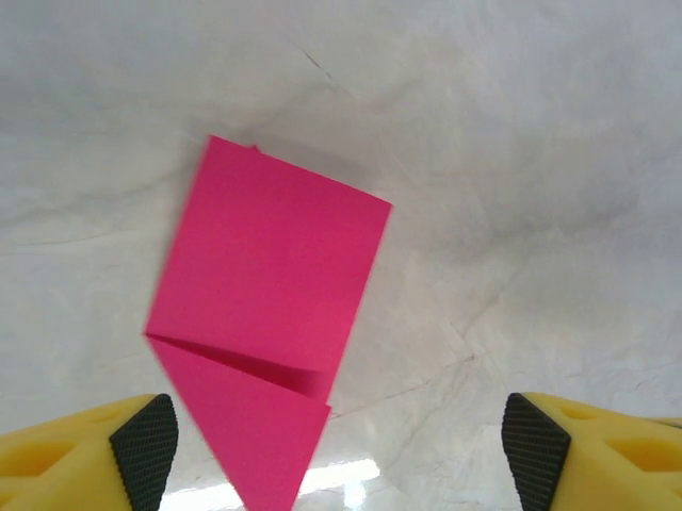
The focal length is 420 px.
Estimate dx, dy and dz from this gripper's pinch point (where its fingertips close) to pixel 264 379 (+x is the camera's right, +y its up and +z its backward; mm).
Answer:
(-34, -23, -106)

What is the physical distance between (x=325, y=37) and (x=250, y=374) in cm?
18.1

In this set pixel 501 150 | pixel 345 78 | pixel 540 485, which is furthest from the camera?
pixel 501 150

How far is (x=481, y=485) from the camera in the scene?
27.0cm

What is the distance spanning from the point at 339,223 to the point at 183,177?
0.078 m

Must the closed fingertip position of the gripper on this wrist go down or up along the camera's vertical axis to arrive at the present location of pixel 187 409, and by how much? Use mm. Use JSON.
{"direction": "down", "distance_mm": 38}

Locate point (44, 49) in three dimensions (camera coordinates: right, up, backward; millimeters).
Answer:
(-124, 89, -177)

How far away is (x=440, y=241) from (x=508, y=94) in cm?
11.4

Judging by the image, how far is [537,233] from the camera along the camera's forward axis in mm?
289

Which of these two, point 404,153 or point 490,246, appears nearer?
point 404,153

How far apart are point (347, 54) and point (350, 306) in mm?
139

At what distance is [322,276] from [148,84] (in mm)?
122

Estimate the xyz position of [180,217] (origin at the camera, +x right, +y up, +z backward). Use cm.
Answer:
(-7.3, 1.9, -19.8)

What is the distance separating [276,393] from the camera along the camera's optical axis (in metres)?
0.197

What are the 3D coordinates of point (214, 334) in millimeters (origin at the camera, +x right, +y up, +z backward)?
(-57, -37, -199)

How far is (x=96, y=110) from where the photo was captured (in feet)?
0.605

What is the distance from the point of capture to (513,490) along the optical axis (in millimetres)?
281

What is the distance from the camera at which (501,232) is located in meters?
0.276

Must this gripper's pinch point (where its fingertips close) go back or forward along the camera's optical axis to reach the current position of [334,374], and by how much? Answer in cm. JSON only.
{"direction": "forward", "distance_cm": 12.3}

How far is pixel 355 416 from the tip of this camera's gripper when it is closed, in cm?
15.3

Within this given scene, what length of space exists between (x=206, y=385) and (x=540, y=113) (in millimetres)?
277

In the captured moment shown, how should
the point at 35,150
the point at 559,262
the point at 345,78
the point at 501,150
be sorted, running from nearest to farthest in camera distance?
the point at 35,150 → the point at 345,78 → the point at 501,150 → the point at 559,262

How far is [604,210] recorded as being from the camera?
12.48 inches

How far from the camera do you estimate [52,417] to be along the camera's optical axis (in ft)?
0.584

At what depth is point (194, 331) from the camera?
19.8cm

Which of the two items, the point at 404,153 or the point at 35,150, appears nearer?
the point at 35,150
